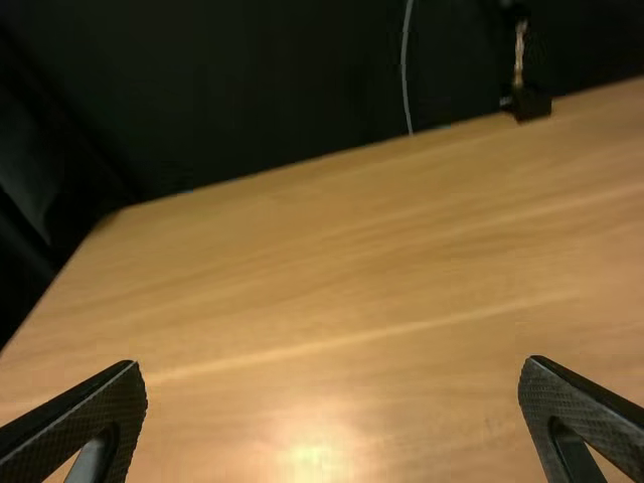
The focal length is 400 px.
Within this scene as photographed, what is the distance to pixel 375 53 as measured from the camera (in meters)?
0.616

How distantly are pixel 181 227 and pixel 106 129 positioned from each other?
0.275 m

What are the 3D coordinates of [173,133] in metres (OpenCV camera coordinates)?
(-0.261, -0.183, 0.674)

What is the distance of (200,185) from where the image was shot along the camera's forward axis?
739 millimetres

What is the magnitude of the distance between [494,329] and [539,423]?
0.815 feet

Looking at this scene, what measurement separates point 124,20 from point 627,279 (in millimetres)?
691

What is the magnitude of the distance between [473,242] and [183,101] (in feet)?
1.682

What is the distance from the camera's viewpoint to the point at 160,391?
13.22 inches

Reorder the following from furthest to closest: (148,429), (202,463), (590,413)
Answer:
(148,429)
(202,463)
(590,413)

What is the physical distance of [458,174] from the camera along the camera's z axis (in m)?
0.479

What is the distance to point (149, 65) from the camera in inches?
23.93

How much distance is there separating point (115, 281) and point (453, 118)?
0.585 m

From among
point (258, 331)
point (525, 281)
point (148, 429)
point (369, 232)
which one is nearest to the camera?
point (148, 429)

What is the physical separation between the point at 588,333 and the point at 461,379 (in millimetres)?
98

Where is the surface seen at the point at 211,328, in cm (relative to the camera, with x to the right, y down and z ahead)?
(-11.0, 8.6, 38.0)

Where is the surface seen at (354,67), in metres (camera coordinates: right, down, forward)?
(0.046, -0.275, 0.628)

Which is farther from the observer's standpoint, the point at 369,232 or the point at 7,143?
the point at 7,143

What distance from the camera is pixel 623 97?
52.5cm

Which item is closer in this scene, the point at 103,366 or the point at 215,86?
the point at 103,366

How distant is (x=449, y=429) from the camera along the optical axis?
25.4 cm

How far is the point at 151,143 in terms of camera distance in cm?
68.4

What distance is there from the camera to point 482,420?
0.831ft
